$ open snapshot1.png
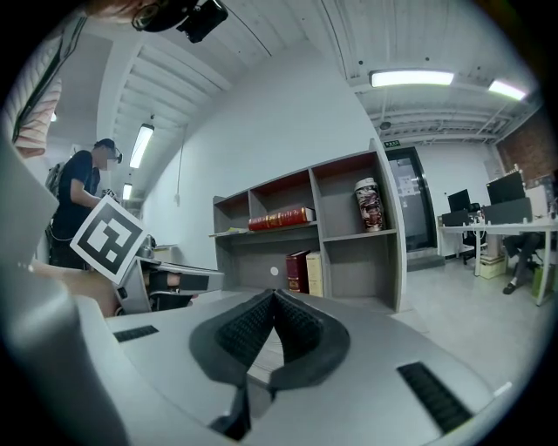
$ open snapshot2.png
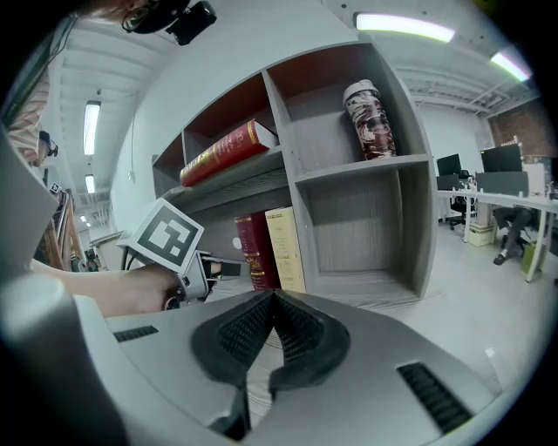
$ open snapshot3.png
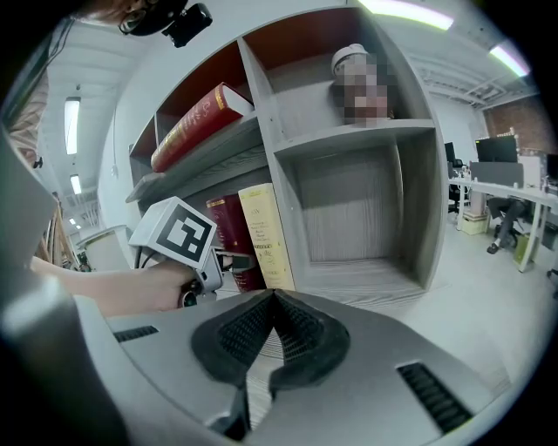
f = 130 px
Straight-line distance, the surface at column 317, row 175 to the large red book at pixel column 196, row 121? Around 25.9 cm, point to point.
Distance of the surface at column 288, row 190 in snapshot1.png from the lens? The depth is 64.3 cm.
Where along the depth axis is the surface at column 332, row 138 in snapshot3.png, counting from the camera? Estimated at 15.2 cm.
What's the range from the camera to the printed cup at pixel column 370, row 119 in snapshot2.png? It's 18.5 cm away.
